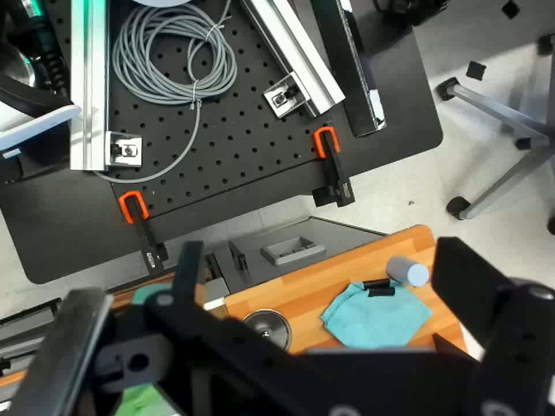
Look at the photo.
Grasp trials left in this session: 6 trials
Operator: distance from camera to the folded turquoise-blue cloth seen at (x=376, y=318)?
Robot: 0.784 m
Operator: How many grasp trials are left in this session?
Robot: 6 trials
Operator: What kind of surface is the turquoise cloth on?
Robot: a light wooden worktop
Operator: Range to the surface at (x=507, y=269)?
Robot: 1.504 m
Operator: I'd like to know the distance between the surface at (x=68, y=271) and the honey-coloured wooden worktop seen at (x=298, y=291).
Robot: 0.387 m
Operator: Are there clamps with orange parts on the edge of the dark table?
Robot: yes, there are
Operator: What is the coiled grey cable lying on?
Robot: It's lying on the black perforated board.
